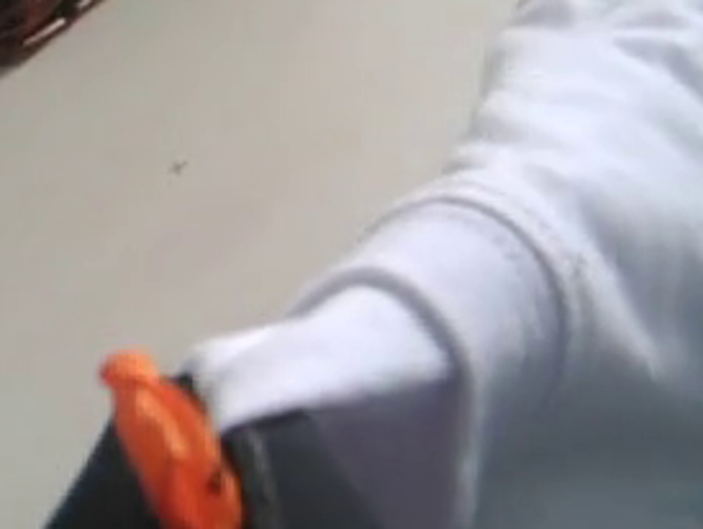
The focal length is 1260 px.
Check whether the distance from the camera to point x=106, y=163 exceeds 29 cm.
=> Yes
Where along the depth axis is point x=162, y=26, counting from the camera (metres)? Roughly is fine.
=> ~0.67 m
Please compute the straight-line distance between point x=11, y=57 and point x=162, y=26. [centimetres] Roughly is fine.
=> ~8 cm
